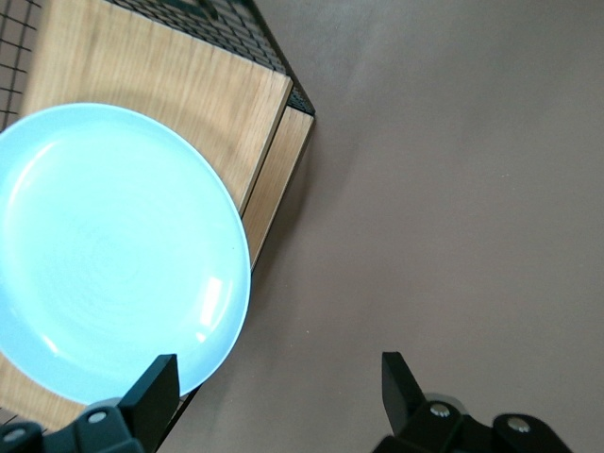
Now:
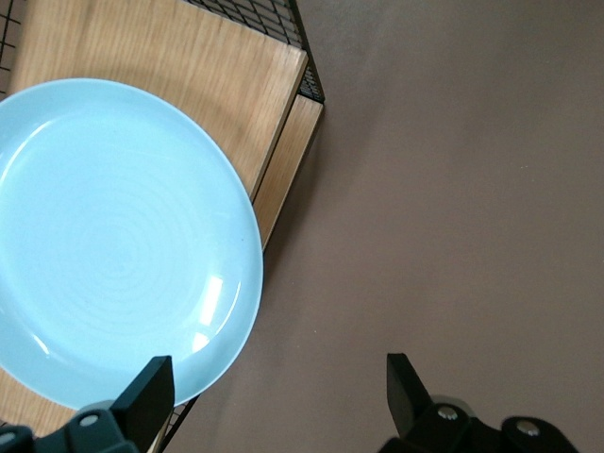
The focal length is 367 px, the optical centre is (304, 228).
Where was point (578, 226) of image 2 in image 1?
[557, 232]
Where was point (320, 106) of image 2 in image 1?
[310, 118]
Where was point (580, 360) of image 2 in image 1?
[560, 358]
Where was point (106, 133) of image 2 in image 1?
[108, 151]
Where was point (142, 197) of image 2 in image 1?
[142, 209]
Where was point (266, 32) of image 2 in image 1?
[254, 59]
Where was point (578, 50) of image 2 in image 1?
[554, 65]
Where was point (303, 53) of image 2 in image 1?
[287, 78]
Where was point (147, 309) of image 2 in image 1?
[147, 311]
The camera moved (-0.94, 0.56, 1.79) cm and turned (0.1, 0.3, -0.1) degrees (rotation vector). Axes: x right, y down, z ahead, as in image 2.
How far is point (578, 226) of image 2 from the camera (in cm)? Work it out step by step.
Same point in image 1: (557, 232)
Lens distortion: small
Without the rotation = (557, 232) rotated by (-0.1, -0.3, 0.1) degrees = (554, 233)
Parallax in x = 554 − 578 = -24 px
Pixels from centre = 554 − 304 = 250 px
Depth = (focal length × move right − pixels from centre × move ahead) / parallax = (367 × (-0.94) − 250 × 1.79) / (-24) = (-344.98 − 447.5) / (-24) = -792.48 / (-24) = 33.0 cm
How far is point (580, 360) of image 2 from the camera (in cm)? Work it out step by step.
Same point in image 1: (560, 358)
Lens distortion: small
Without the rotation = (560, 358) rotated by (-0.1, -0.3, 0.1) degrees = (557, 359)
Parallax in x = 557 − 580 = -23 px
Pixels from centre = 557 − 304 = 253 px
Depth = (focal length × move right − pixels from centre × move ahead) / parallax = (367 × (-0.94) − 253 × 1.79) / (-23) = (-344.98 − 452.87) / (-23) = -797.85 / (-23) = 34.7 cm
